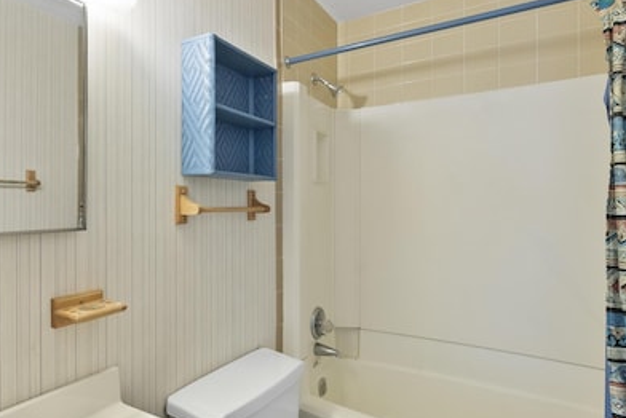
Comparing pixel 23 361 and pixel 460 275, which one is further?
pixel 460 275

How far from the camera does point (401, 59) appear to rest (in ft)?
8.00

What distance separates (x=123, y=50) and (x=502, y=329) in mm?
2032

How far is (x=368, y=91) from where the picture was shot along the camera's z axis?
253cm

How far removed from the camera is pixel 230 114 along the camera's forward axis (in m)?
1.38

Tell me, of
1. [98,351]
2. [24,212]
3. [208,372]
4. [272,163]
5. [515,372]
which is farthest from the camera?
[515,372]

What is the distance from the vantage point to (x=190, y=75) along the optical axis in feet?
4.17

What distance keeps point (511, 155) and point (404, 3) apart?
106 cm

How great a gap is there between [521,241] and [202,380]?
160 cm

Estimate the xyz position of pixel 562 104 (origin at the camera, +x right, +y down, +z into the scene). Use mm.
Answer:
(1096, -468, 1986)

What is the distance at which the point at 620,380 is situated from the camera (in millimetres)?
1247

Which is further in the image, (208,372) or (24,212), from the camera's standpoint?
(208,372)

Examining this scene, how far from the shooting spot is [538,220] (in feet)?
6.67

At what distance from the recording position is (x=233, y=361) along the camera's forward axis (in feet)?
4.96

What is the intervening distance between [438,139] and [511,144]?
0.33 metres

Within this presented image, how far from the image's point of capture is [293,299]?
1861 mm

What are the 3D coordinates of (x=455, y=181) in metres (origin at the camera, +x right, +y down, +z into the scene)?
(0.71, -0.14, 2.18)

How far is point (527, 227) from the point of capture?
2.05m

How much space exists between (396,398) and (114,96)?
6.59 ft

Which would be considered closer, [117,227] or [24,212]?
[24,212]

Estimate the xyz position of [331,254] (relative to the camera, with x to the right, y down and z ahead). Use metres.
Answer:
(0.08, 0.26, 2.30)

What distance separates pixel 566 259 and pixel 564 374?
52cm

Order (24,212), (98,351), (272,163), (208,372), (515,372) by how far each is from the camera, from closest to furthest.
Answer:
1. (24,212)
2. (98,351)
3. (208,372)
4. (272,163)
5. (515,372)
